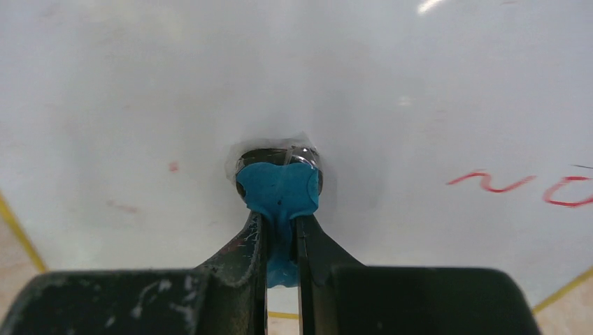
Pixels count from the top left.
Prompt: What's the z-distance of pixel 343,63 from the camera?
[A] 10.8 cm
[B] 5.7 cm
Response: A

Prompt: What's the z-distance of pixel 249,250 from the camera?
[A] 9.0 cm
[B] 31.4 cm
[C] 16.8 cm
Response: A

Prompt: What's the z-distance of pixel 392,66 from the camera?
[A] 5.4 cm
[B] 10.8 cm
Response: B

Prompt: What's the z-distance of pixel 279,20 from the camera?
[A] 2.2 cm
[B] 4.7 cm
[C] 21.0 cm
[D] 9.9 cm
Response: D

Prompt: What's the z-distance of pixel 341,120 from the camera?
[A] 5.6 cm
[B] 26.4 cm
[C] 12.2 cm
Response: C

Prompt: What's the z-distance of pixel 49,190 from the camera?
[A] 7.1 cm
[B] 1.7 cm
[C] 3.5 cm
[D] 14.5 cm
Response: D

